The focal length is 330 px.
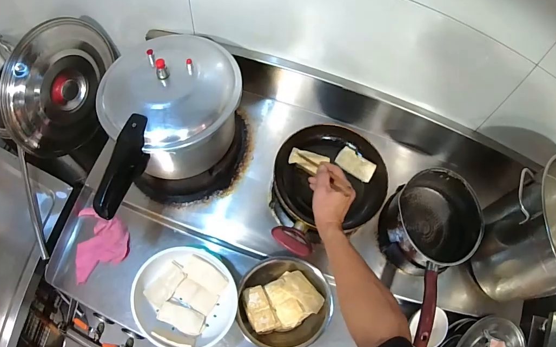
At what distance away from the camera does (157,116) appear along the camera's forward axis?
600mm

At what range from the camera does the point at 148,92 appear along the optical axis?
1.990ft

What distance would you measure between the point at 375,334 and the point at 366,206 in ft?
1.196

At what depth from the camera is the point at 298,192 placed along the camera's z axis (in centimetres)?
86.7

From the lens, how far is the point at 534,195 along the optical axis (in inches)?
21.50

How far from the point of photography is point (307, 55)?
31.59 inches

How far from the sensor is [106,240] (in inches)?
29.06

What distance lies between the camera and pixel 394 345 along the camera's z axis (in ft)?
1.264

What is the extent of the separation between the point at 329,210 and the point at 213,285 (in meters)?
0.296

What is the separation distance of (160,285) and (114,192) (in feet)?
0.800

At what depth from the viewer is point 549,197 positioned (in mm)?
582

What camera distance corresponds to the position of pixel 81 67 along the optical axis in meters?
0.822

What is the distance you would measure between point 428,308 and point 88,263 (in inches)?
31.48

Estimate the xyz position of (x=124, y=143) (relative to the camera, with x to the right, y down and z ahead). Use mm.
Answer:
(-270, -55, 540)

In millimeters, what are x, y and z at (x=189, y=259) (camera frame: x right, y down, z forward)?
(-188, 185, 679)

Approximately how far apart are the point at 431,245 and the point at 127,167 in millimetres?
714

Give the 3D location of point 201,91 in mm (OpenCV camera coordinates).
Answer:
(-151, -163, 631)
